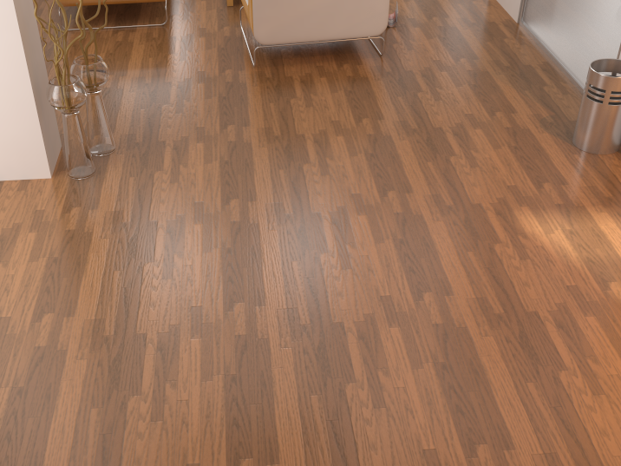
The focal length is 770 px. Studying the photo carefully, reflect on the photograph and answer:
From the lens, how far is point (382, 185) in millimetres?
4007

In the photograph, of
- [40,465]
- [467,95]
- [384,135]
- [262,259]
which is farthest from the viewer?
[467,95]

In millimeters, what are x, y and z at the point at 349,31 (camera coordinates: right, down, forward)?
(262, -1344, 5145)

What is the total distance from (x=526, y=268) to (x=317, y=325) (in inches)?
39.4

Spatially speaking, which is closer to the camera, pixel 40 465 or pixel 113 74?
pixel 40 465

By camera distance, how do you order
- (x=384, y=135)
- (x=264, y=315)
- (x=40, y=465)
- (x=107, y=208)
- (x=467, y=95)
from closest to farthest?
1. (x=40, y=465)
2. (x=264, y=315)
3. (x=107, y=208)
4. (x=384, y=135)
5. (x=467, y=95)

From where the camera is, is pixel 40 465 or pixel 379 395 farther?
pixel 379 395

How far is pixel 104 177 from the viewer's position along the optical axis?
4.05 metres

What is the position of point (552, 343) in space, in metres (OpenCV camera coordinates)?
(0.94, 0.43, 3.08)

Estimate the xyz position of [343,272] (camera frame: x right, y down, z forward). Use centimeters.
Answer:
(15, 18, 342)

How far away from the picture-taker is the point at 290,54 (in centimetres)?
538

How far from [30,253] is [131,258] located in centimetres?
48

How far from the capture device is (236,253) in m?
3.52

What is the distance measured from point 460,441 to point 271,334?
0.84 metres

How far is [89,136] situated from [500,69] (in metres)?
2.72

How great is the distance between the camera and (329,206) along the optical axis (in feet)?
12.6

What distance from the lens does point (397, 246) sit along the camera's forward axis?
11.7 feet

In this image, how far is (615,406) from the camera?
283 cm

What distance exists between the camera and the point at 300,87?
4954mm

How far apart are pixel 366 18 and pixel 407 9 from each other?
1107mm

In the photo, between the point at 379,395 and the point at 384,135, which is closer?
the point at 379,395

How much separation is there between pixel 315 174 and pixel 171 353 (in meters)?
1.45

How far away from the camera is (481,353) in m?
3.03
